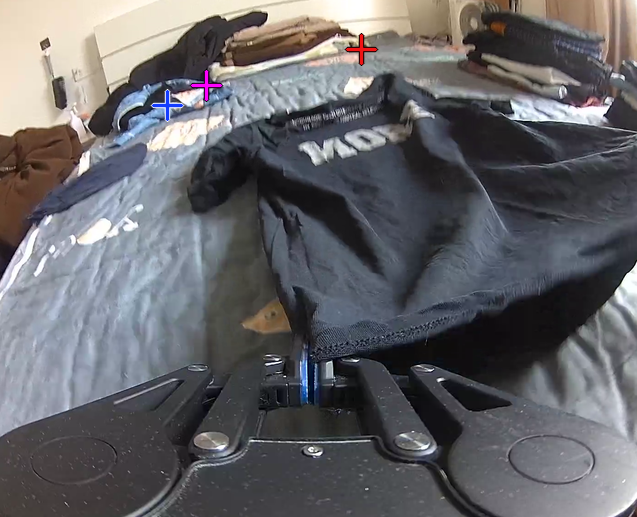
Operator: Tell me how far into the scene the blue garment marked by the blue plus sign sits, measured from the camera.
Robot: Approx. 91.6 centimetres
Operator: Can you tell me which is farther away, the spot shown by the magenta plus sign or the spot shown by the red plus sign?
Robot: The spot shown by the red plus sign
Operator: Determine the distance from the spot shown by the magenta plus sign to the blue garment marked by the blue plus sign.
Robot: Approx. 19.0 centimetres
